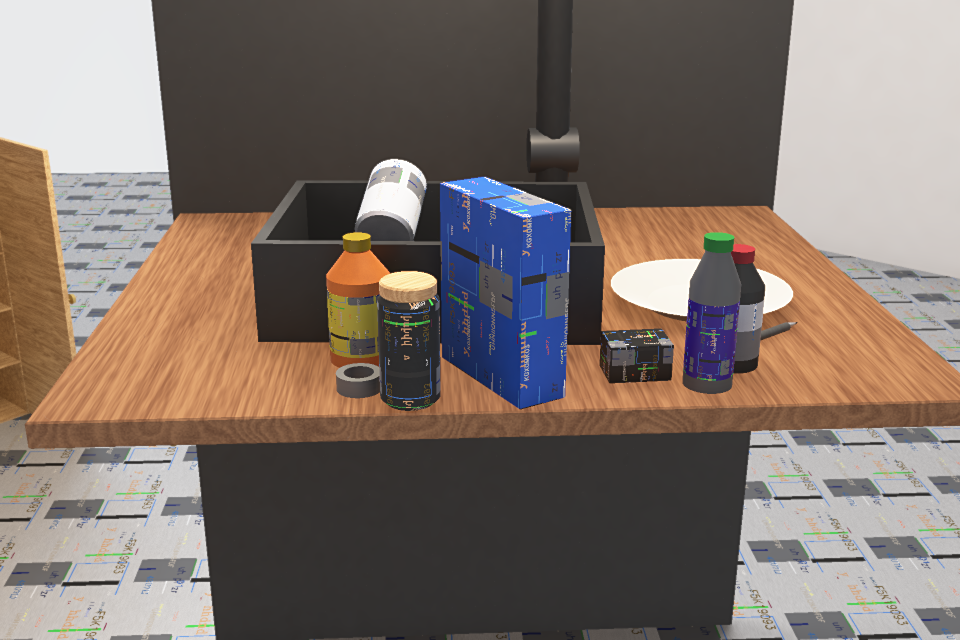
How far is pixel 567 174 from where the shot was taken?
66.95 inches

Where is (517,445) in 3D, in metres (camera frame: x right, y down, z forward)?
(0.068, 0.228, 2.000)

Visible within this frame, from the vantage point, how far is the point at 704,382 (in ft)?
3.779

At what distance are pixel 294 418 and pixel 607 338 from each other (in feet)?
1.125

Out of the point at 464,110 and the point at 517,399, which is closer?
the point at 517,399

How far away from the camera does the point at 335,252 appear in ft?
4.091

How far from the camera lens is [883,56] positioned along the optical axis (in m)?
4.114

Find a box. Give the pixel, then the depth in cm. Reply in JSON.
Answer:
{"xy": [505, 289], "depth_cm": 109.8}

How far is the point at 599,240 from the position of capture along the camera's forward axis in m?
1.259

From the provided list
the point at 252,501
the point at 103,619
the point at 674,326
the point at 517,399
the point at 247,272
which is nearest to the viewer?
the point at 517,399

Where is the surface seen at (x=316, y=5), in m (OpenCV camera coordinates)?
(-0.253, -0.487, 1.706)

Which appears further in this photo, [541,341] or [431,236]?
[431,236]

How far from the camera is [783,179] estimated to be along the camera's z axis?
451.3 cm

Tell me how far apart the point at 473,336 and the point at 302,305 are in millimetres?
224

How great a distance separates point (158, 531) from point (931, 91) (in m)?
3.129

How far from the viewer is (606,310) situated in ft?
4.556

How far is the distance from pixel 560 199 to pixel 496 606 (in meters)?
0.944

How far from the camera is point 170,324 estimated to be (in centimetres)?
134.0

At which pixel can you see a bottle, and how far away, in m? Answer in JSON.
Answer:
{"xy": [354, 303], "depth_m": 1.182}
